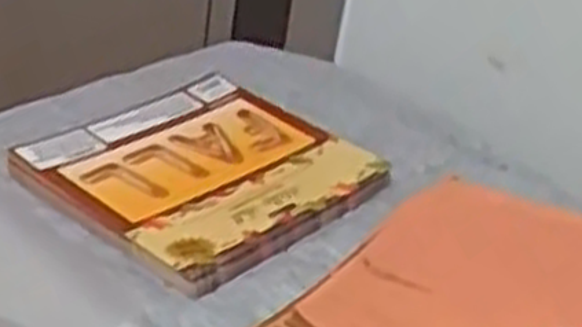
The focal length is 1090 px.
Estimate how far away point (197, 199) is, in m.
0.712
